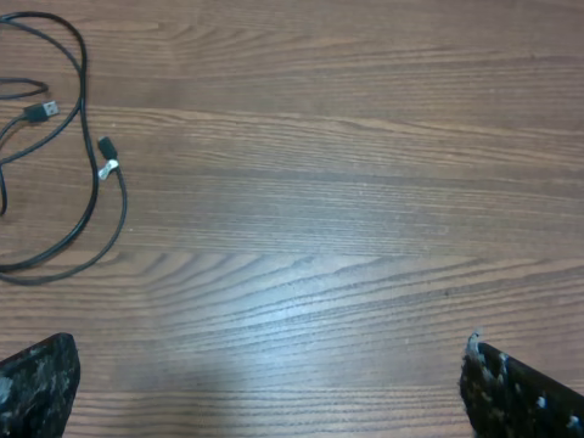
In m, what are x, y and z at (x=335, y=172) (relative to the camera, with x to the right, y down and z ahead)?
(0.046, -0.050, 0.427)

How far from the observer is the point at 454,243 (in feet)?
1.37

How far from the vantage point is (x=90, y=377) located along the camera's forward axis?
0.32m

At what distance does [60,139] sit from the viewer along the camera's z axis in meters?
0.39

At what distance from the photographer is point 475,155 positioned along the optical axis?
1.520 ft

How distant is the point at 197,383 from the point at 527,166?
0.43 m

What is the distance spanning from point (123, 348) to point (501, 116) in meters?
0.49

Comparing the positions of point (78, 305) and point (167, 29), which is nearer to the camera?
point (78, 305)

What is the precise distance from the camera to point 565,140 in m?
0.49

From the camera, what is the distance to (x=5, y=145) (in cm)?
38.1

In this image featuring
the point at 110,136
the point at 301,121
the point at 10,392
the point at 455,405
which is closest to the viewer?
the point at 10,392

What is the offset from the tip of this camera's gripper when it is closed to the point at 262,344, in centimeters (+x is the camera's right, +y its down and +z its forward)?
(-2.2, 7.9, 25.8)

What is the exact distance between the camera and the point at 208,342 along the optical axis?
34.7 cm

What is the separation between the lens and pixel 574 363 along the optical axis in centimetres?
39.3

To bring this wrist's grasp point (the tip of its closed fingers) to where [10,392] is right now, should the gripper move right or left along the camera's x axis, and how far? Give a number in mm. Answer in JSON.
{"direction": "left", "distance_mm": 46}

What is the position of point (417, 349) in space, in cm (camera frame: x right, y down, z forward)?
(11.7, 12.2, 37.4)

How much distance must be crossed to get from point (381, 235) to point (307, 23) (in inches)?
11.29

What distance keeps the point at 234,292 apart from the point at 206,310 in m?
0.03

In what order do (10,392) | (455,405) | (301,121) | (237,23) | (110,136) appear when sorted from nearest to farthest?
(10,392) < (455,405) < (110,136) < (301,121) < (237,23)

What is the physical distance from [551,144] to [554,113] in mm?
48

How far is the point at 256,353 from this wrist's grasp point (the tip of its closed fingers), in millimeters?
270

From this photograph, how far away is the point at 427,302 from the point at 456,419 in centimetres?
10.5

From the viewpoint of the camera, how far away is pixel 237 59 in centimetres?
46.1

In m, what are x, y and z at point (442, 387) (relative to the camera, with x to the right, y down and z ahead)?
(0.137, 0.154, 0.365)

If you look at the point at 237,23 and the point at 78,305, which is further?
the point at 237,23

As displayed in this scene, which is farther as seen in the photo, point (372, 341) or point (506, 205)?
point (506, 205)

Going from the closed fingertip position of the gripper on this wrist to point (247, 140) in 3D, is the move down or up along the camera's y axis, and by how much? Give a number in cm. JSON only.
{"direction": "up", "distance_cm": 11.8}
